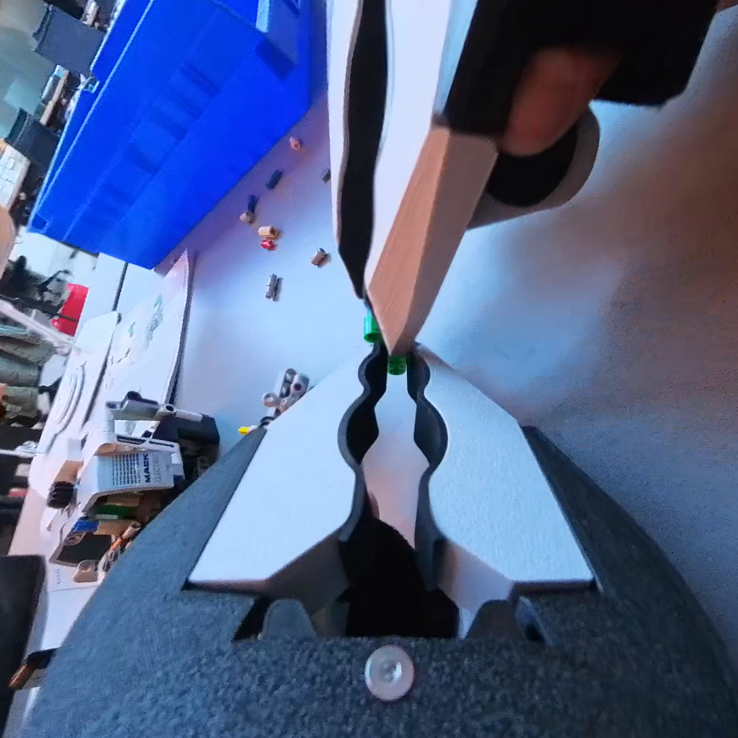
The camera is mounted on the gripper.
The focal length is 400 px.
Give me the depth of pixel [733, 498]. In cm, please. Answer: 8.7 cm
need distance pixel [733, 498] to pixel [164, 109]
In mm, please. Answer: 384 mm
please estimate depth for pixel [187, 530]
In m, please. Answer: 0.073 m
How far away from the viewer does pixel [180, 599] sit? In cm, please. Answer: 6.1 cm
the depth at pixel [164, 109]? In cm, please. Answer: 31.0 cm
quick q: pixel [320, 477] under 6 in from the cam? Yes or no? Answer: Yes
